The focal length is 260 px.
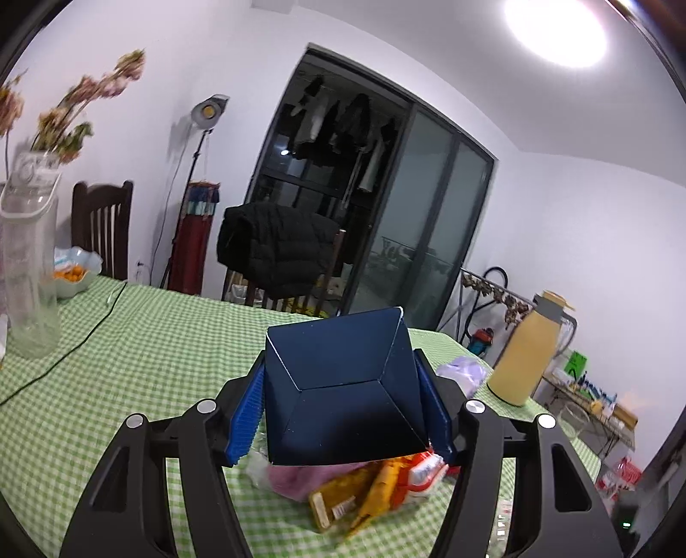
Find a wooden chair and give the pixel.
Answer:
[100, 231]

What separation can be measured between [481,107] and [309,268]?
2.62m

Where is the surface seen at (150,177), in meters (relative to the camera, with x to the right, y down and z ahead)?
(-1.113, -0.656, 1.150)

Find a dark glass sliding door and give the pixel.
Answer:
[411, 223]

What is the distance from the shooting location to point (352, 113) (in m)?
2.39

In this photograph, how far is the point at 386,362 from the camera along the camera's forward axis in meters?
0.10

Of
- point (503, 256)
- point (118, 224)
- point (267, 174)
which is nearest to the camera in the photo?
point (118, 224)

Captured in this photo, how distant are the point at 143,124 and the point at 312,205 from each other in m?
2.83

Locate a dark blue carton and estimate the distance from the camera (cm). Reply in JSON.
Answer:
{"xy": [340, 394], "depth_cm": 9.2}

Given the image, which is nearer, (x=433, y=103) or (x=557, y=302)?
(x=557, y=302)

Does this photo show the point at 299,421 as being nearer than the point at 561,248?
Yes

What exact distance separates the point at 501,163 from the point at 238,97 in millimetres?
2811

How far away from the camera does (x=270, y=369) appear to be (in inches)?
4.06

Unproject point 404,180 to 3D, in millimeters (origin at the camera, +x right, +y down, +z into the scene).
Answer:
(576, -979, 2189)

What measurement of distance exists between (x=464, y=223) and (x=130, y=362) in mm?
2984

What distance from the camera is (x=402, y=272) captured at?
8.422 ft

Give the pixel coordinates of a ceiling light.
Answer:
(557, 30)

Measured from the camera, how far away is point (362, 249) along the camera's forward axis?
233.1 cm

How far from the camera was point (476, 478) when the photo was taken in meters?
0.04

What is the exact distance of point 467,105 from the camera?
200.6 centimetres

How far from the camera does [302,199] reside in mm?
3526
